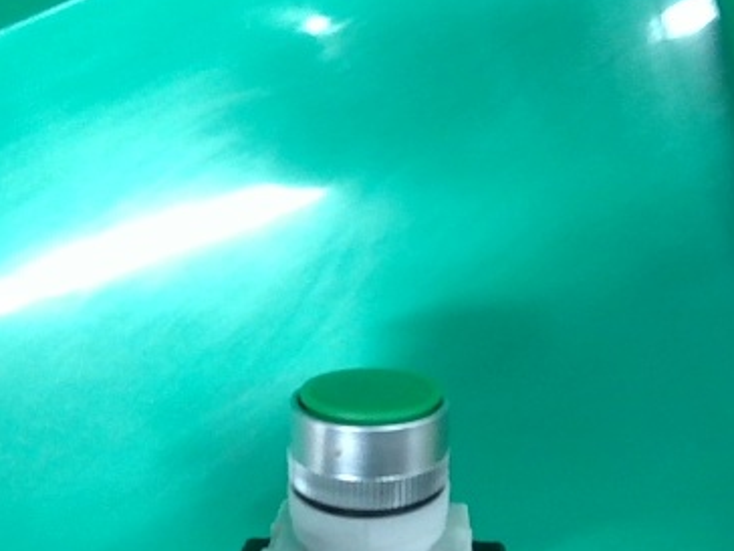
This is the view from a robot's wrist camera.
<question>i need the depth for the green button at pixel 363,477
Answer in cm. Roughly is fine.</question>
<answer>12 cm</answer>
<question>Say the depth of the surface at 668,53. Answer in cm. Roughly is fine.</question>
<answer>17 cm</answer>
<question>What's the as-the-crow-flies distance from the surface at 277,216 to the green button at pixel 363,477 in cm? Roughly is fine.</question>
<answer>7 cm</answer>
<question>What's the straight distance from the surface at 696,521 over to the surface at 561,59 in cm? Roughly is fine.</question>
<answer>11 cm</answer>
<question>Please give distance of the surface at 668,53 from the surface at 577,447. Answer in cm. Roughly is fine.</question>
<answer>9 cm</answer>
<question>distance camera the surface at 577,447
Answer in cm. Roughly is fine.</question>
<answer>18 cm</answer>
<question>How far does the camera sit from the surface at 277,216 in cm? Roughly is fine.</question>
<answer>18 cm</answer>
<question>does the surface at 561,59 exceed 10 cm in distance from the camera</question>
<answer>Yes</answer>
